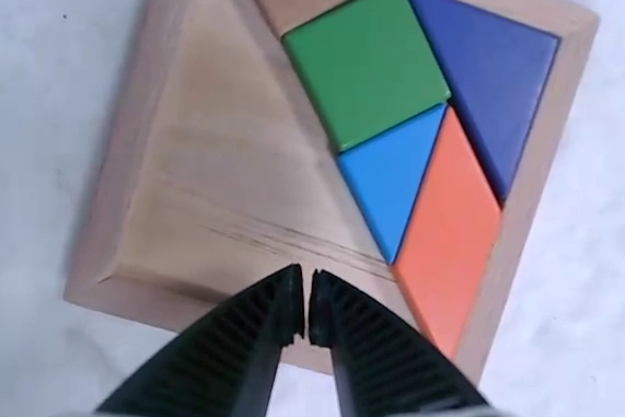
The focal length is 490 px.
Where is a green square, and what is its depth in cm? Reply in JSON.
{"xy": [365, 65], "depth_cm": 13.3}
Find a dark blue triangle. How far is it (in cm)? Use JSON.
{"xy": [490, 65], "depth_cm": 13.6}
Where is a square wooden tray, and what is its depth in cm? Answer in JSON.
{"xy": [185, 218], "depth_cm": 14.0}
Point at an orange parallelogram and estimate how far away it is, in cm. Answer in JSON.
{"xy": [447, 240], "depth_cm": 13.8}
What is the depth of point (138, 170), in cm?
13.8
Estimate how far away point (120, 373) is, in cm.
14.3
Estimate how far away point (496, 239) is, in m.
0.14
